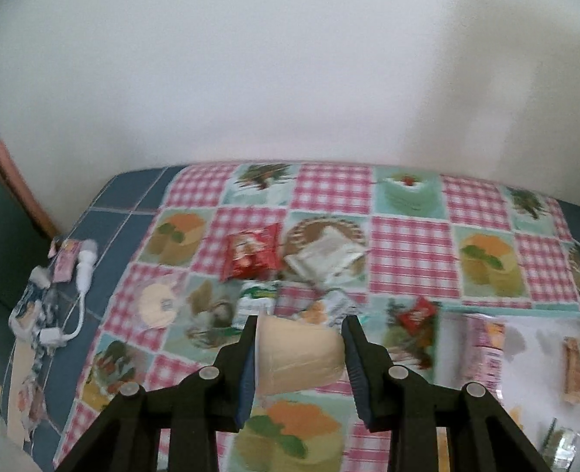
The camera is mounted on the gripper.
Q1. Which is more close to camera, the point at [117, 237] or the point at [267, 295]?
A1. the point at [267, 295]

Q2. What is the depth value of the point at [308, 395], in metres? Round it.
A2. 0.23 metres

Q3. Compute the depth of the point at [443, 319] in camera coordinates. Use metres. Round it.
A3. 0.25 metres

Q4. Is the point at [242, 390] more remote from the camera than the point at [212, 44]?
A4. no

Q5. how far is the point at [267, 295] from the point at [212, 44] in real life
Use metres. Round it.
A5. 0.41 metres

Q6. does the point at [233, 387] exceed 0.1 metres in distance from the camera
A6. no

